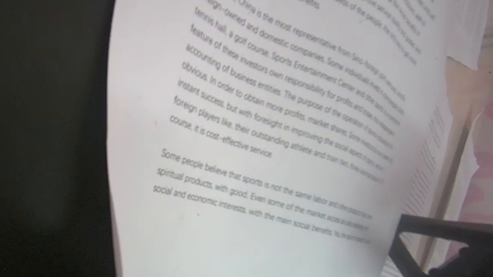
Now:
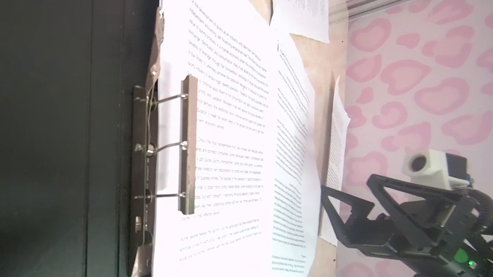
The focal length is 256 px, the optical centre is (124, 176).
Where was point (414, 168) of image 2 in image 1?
out of view
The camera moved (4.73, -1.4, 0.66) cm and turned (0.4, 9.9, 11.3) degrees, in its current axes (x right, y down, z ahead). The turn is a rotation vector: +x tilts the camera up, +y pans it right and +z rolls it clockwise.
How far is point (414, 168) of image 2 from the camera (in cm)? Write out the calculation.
In image 1: out of view, so can't triangulate
Estimated depth ≈ 34.4 cm
